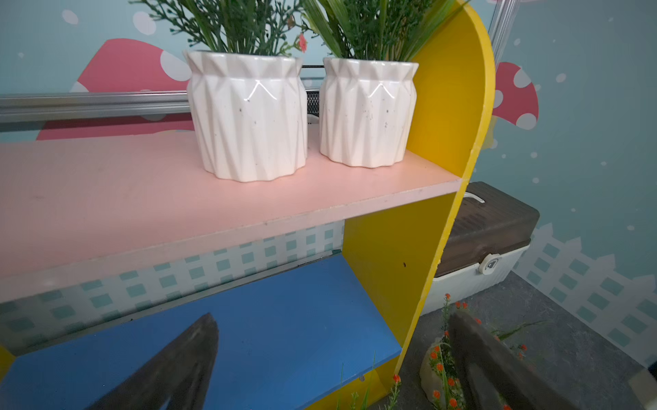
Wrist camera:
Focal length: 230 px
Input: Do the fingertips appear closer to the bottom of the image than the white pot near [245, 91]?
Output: Yes.
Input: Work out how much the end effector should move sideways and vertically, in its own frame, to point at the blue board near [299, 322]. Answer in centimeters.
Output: You'd move 5.0 centimeters left and 23.8 centimeters down.
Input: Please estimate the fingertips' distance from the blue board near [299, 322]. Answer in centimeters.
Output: My estimate: 30.1 centimeters.
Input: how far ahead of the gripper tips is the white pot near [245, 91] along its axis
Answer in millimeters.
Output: 99 millimeters or so.
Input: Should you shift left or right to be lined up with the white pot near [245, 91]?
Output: Left, as far as I can tell.
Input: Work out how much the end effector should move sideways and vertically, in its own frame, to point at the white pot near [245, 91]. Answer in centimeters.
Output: It's 5.6 centimeters left and 7.9 centimeters up.
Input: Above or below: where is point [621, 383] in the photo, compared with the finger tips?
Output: In the photo, point [621, 383] is below the finger tips.
